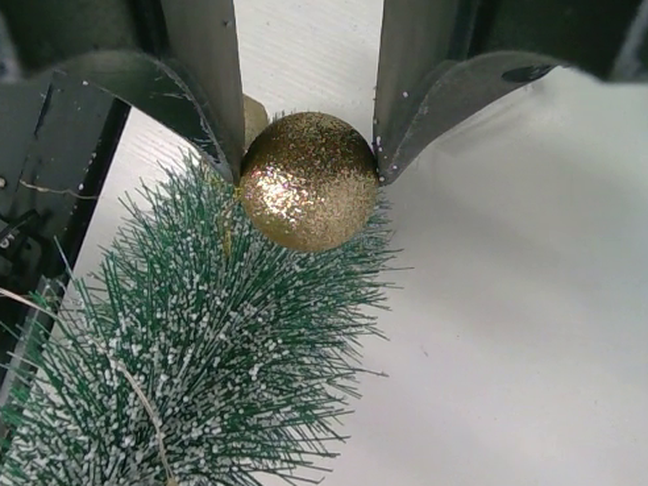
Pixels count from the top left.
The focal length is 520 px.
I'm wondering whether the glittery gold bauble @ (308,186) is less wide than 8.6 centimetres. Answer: Yes.
